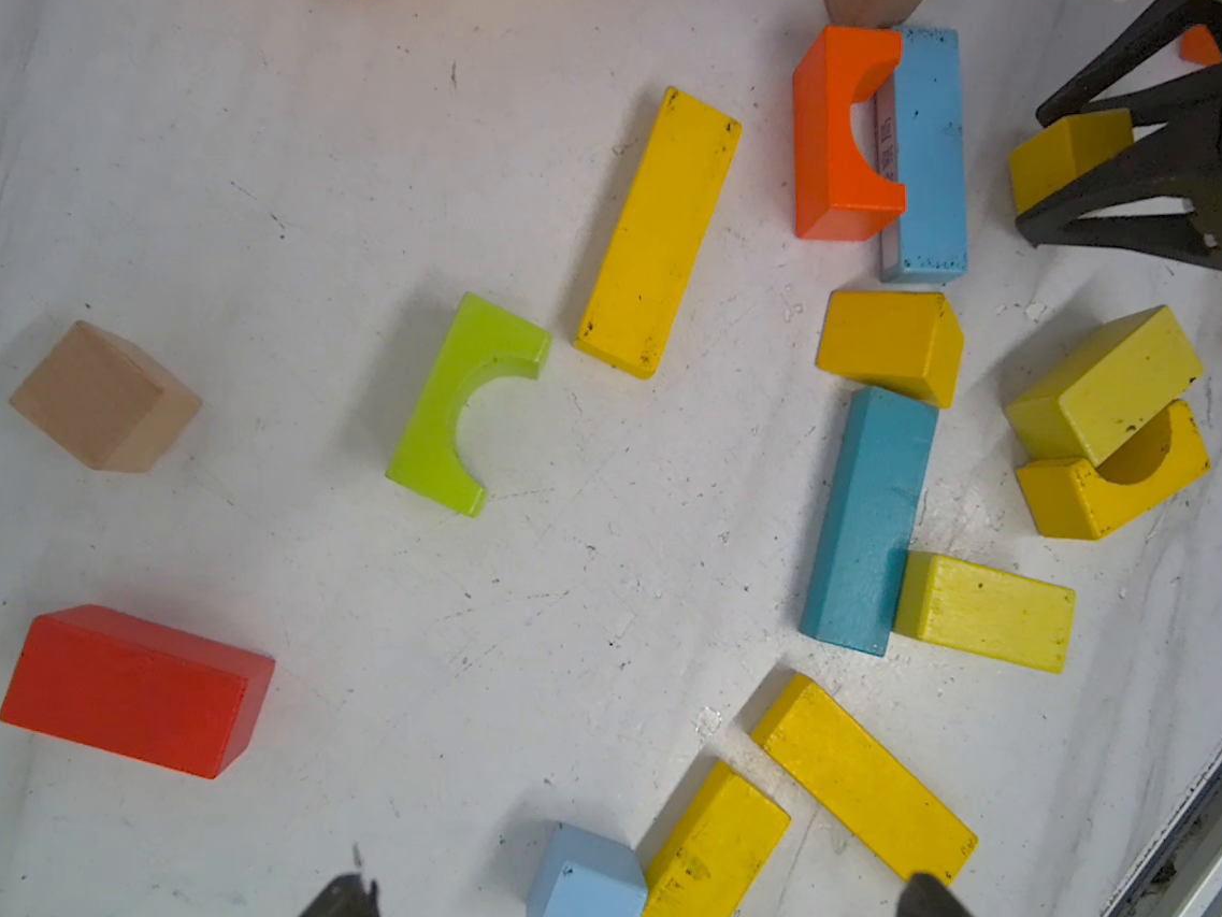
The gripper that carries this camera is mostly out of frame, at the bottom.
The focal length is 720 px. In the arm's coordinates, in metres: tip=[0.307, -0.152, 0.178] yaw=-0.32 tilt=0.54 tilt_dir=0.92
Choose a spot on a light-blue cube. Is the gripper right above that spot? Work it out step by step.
Light-blue cube: pixel (587, 901)
Going straight down, the gripper lands at: (530, 667)
Gap right in the picture ≈ 0.016 m
Gap up in the picture ≈ -0.065 m
Picture right, in the arm's axes = (cos(yaw), sin(yaw)) = (cos(-0.32), sin(-0.32)) = (0.949, -0.315)
Picture up, in the arm's axes = (-sin(yaw), cos(yaw)) = (0.315, 0.949)
Move = gap right × picture right + gap up × picture up = 0.016 × (0.949, -0.315) + (-0.065) × (0.315, 0.949) = (-0.005, -0.067) m
Goal = tip + move = (0.307, -0.152) + (-0.005, -0.067) = (0.302, -0.219) m
Distance to move = √((-0.005)² + (-0.067)²) = 0.067 m
Lined up (within 0.02 m)? 0.067 ≥ 0.02, so no
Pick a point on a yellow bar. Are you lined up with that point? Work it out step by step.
Yellow bar: pixel (694, 139)
Going straight down, the gripper lands at: (530, 667)
Gap right in the picture ≈ 0.055 m
Gap up in the picture ≈ 0.173 m
Picture right, in the arm's axes = (cos(yaw), sin(yaw)) = (cos(-0.32), sin(-0.32)) = (0.949, -0.315)
Picture up, in the arm's axes = (-sin(yaw), cos(yaw)) = (0.315, 0.949)
Move = gap right × picture right + gap up × picture up = 0.055 × (0.949, -0.315) + 0.173 × (0.315, 0.949) = (0.107, 0.147) m
Goal = tip + move = (0.307, -0.152) + (0.107, 0.147) = (0.414, -0.005) m
Distance to move = √(0.107² + 0.147²) = 0.182 m
Lined up (within 0.02 m)? 0.182 ≥ 0.02, so no
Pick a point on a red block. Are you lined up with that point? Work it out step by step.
Red block: pixel (121, 686)
Going straight down, the gripper lands at: (530, 667)
Gap right in the picture ≈ -0.119 m
Gap up in the picture ≈ 0.005 m (measured in the arm's xy plane; from this camera angle, the point appears below the landing spot)
Picture right, in the arm's axes = (cos(yaw), sin(yaw)) = (cos(-0.32), sin(-0.32)) = (0.949, -0.315)
Picture up, in the arm's axes = (-sin(yaw), cos(yaw)) = (0.315, 0.949)
Move = gap right × picture right + gap up × picture up = -0.119 × (0.949, -0.315) + 0.005 × (0.315, 0.949) = (-0.111, 0.042) m
Goal = tip + move = (0.307, -0.152) + (-0.111, 0.042) = (0.196, -0.110) m
Distance to move = √((-0.111)² + 0.042²) = 0.119 m
Lined up (within 0.02 m)? 0.119 ≥ 0.02, so no
